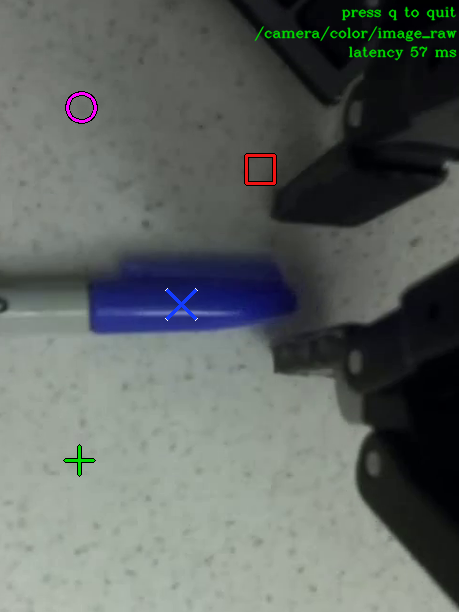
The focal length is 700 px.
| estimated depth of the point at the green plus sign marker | 6.4 in |
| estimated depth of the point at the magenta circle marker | 6.8 in |
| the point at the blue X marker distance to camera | 6.5 in |
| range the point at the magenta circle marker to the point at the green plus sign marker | 3.3 in |
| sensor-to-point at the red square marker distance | 7.2 in |
